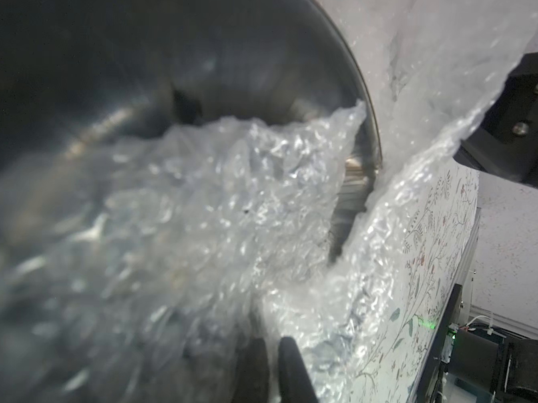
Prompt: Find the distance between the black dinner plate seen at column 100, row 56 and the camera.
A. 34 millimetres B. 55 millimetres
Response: B

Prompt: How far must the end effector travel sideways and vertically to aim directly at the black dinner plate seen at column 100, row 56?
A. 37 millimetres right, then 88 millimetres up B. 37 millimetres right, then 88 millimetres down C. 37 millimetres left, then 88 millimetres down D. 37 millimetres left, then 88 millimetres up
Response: D

